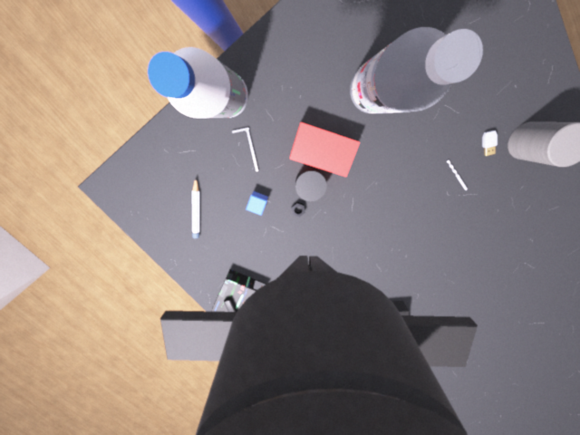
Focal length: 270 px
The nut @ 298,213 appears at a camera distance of 0.410 m.
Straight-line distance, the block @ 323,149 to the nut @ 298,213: 0.106 m.
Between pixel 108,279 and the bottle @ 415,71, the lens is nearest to the bottle @ 415,71.
